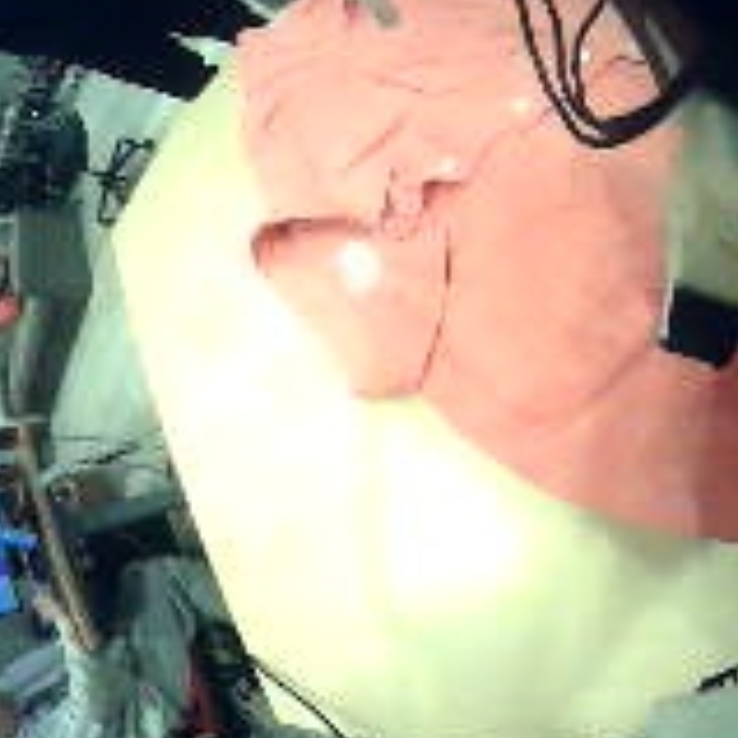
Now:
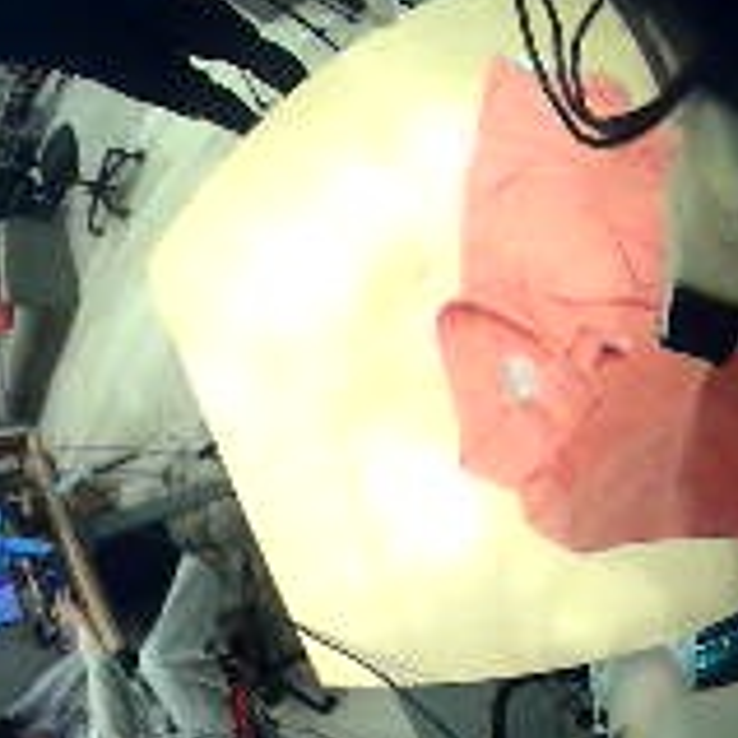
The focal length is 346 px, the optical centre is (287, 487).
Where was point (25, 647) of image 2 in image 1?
[20, 637]
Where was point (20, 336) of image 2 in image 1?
[32, 328]
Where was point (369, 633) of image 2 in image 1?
[319, 676]
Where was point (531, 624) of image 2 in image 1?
[518, 696]
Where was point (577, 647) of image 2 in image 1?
[577, 730]
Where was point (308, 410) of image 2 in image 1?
[248, 400]
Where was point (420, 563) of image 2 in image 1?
[376, 603]
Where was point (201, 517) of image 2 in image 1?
hidden
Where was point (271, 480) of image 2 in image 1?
[213, 484]
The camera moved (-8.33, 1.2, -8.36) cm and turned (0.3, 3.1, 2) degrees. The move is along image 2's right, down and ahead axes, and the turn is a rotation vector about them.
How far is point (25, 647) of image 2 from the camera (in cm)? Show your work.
Match in image 1: (20, 637)
Lens distortion: too large to triangulate
Depth by eye ≈ 153.9 cm
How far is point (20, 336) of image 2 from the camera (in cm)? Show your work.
Match in image 1: (32, 328)
Lens distortion: too large to triangulate
Depth by eye ≈ 227.4 cm
